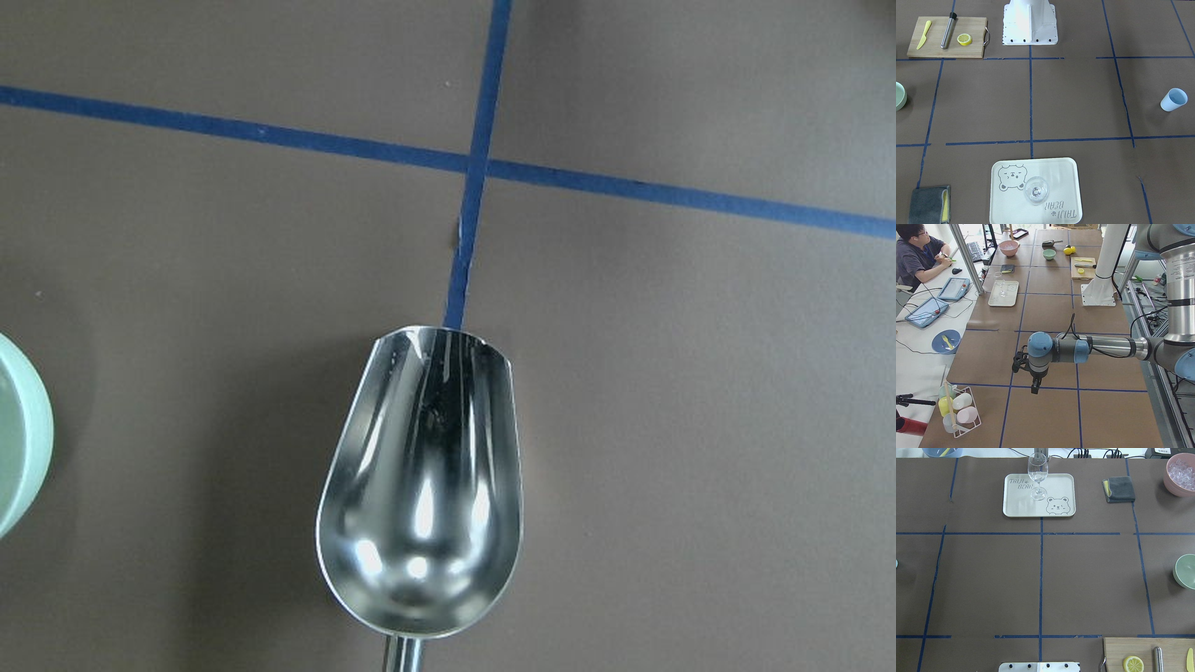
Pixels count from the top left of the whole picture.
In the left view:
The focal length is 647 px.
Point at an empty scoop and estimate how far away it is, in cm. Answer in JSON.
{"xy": [420, 490], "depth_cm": 31.9}
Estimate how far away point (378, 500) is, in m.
0.32
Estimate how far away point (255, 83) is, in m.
0.35
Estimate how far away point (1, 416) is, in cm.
34.4
